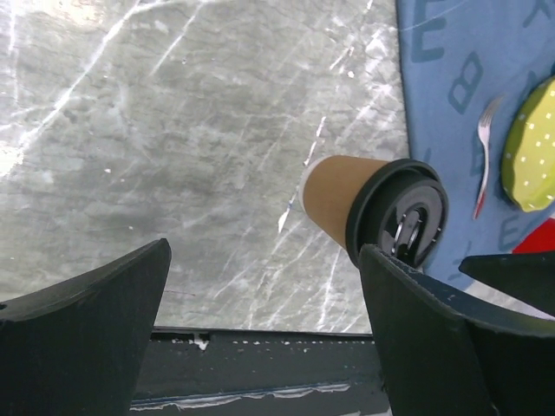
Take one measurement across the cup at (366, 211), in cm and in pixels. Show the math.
Real span ≈ 11.7 cm
Edge pixels: (302, 207), (446, 217)
Span in the image = √((446 - 302)² + (217 - 207)²) = 144 px
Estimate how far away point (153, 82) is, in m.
0.222
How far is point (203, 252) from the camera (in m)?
0.280
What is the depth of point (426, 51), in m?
0.309
